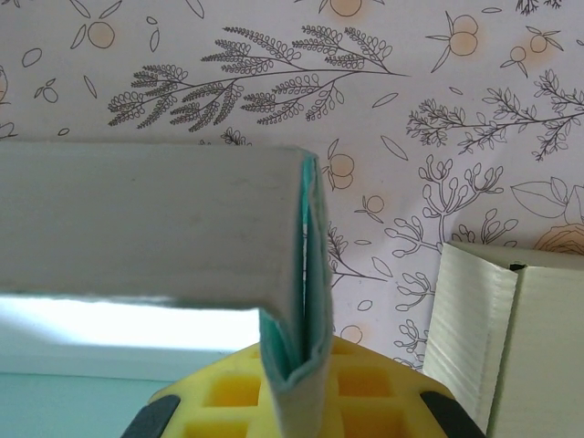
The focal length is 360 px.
Of the pale green box at (511, 338) and the spot at (130, 354), the one sitting further away is the spot at (130, 354).
From the lens, the spot at (531, 234) is about 14.7 cm away.
Between the spot at (188, 401) and the spot at (478, 297), the one more in the foreground is the spot at (188, 401).
The segment joining the pale green box at (511, 338) and the spot at (185, 130) has a length of 13.0 cm.
The camera sees the spot at (185, 130) at a depth of 13.3 cm.
